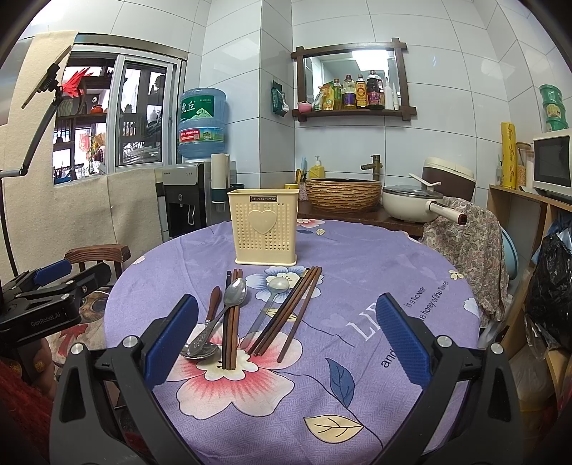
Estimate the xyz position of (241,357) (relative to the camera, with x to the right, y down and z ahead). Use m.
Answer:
(-0.050, 0.146, 0.220)

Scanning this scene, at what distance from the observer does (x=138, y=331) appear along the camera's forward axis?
0.23m

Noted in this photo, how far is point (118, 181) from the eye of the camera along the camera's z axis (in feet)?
2.80

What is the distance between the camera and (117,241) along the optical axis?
88.3 centimetres

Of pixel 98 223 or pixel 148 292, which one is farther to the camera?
pixel 98 223

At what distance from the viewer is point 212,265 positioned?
1.490 feet

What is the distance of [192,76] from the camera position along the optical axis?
1.10 meters

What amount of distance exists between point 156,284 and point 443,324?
49.6cm

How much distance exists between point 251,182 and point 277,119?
419 millimetres

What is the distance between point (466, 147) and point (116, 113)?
6.299 ft

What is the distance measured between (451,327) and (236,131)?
123.0 centimetres

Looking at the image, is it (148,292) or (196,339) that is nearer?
(196,339)

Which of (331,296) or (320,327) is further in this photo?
(331,296)

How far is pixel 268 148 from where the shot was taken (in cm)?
114.1

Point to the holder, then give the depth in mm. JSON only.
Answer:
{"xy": [264, 229], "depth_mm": 441}

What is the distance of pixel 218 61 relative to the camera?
3.424ft

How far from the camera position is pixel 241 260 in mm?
471

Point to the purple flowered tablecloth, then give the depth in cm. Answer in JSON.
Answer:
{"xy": [358, 258], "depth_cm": 46.7}

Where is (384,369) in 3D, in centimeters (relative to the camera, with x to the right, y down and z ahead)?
(10.6, 14.9, 18.4)
